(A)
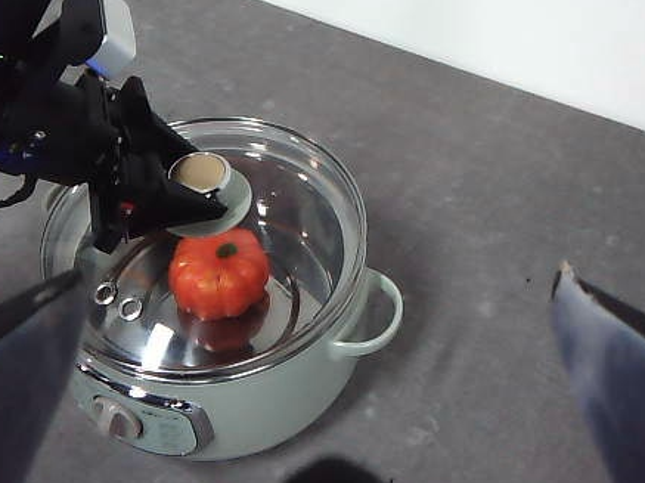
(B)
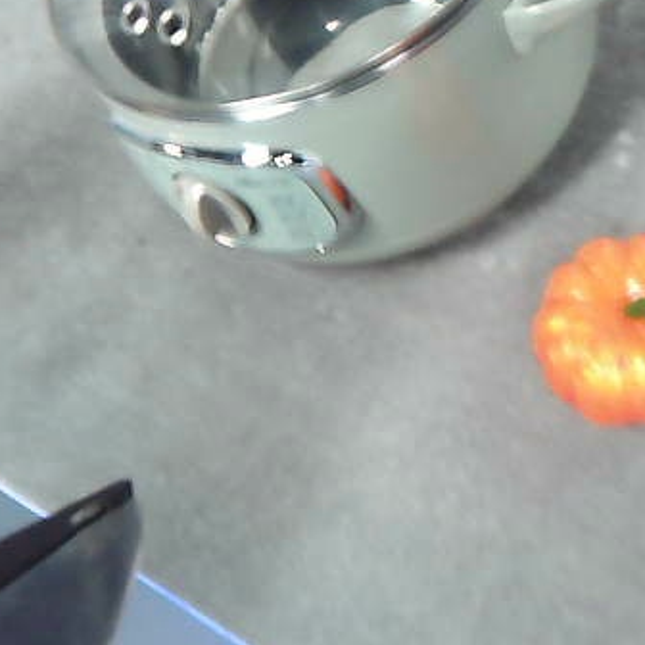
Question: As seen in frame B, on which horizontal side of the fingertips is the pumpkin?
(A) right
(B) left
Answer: A

